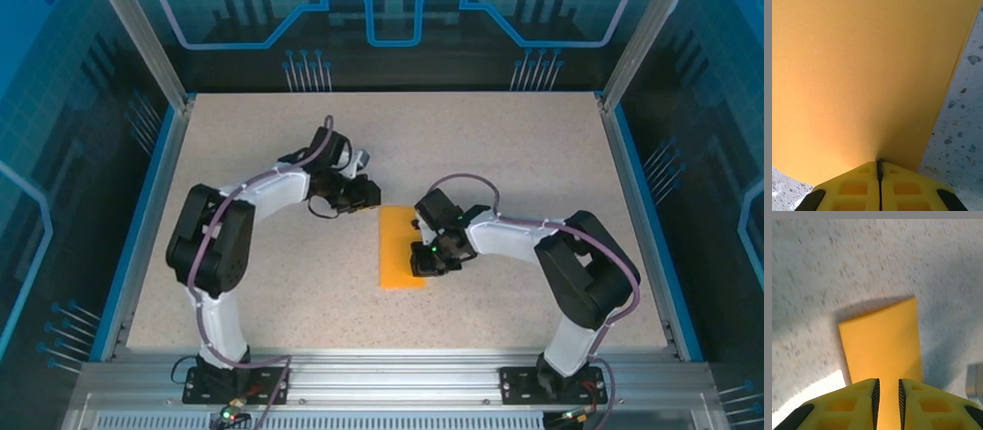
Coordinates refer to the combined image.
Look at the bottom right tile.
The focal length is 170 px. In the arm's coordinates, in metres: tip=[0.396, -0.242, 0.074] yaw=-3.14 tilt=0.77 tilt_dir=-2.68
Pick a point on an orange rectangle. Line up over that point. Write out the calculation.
Orange rectangle: pixel (883, 346)
Spot straight below the gripper: (838, 356)
Error right in the image ≈ 0.045 m
Error up in the image ≈ 0.000 m
Image right, in the arm's axes = (cos(yaw), sin(yaw)) = (cos(-3.14), sin(-3.14)) = (-1.000, -0.002)
Image up, in the arm's axes = (-sin(yaw), cos(yaw)) = (0.002, -1.000)
Move = error right × image right + error up × image up = 0.045 × (-1.000, -0.002) + 0.000 × (0.002, -1.000) = (-0.045, 0.000) m
Target = tip + move = (0.396, -0.242) + (-0.045, 0.000) = (0.351, -0.242) m
Length of the move = √((-0.045)² + 0.000²) = 0.045 m
Lined up to begin with (within 0.02 m)? 0.045 ≥ 0.02, so no
